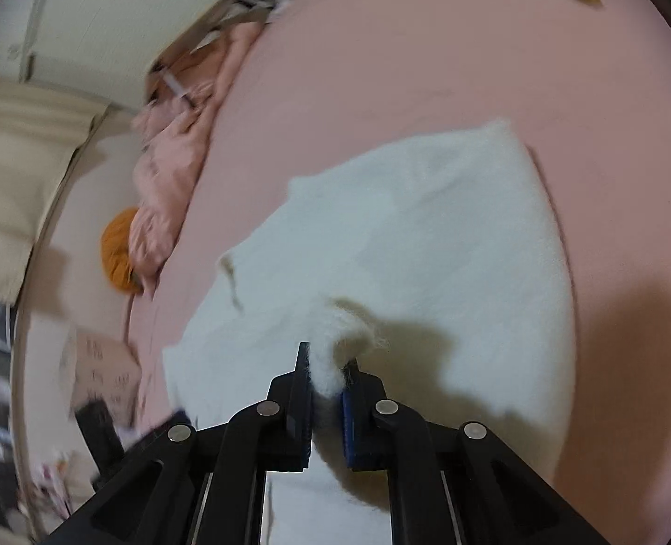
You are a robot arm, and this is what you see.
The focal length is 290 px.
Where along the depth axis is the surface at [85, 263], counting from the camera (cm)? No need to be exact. 96
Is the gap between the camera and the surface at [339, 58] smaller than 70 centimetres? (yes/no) Yes.
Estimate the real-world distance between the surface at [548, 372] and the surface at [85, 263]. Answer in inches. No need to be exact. 60
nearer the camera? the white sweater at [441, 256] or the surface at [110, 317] white sweater at [441, 256]
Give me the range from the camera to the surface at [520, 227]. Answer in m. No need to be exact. 0.10
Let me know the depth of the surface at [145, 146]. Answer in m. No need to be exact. 1.02
